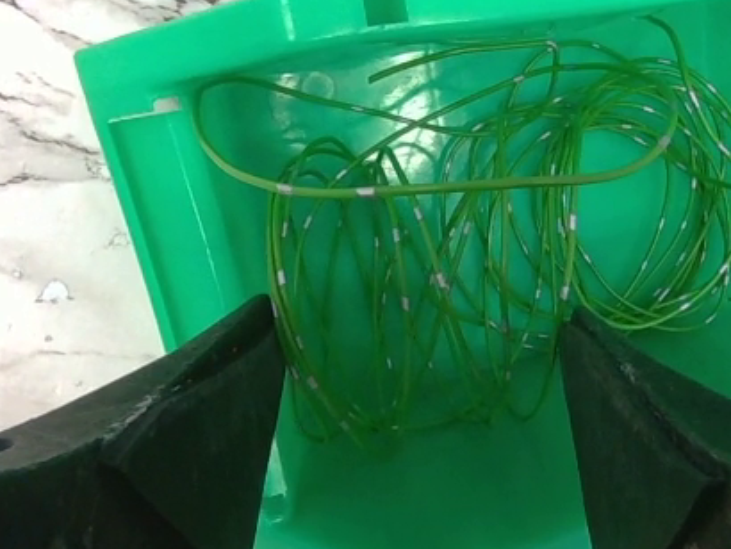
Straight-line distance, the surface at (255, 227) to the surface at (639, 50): 12.3 centimetres.
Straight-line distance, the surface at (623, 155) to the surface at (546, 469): 9.8 centimetres.
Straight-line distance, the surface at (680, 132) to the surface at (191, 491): 17.2 centimetres.
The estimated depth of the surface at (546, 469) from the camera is 16.3 centimetres.
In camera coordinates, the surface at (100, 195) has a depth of 18.6 centimetres.
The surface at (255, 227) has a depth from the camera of 16.4 centimetres.
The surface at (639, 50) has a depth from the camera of 19.5 centimetres.
